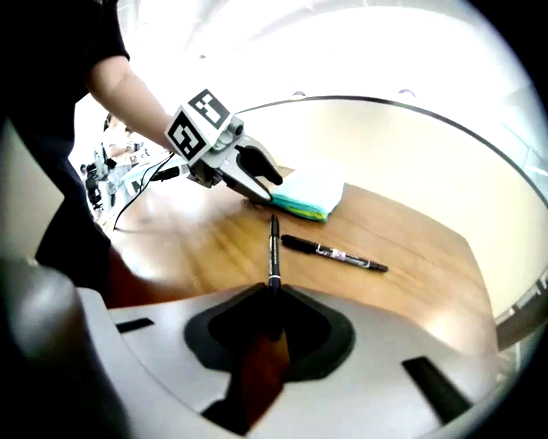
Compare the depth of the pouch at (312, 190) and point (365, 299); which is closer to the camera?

Point (365, 299).

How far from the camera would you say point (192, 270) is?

12.9 centimetres.

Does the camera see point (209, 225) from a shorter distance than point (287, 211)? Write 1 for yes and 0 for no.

1

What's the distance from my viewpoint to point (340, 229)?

19.2 centimetres.

